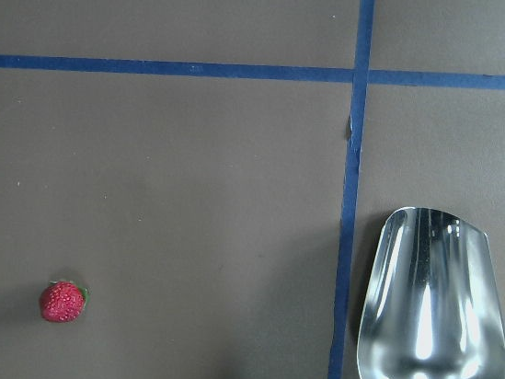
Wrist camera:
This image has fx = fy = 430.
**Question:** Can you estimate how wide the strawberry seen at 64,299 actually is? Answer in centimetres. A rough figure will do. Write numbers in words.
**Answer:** three centimetres

